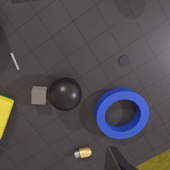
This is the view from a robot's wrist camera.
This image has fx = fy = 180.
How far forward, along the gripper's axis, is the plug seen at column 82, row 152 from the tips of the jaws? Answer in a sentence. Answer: The plug seen at column 82, row 152 is 9.2 inches ahead.
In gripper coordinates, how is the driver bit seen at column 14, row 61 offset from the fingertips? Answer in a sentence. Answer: Head 3.1 inches to the left, 1.8 inches up and 9.7 inches forward.
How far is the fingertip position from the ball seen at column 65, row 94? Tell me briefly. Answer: Estimated at 7.3 inches.
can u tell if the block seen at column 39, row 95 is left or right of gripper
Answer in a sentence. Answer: I'd say left.
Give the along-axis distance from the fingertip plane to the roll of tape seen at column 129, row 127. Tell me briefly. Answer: Still 9.2 inches.
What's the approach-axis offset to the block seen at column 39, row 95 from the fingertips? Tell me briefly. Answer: Estimated 8.7 inches.
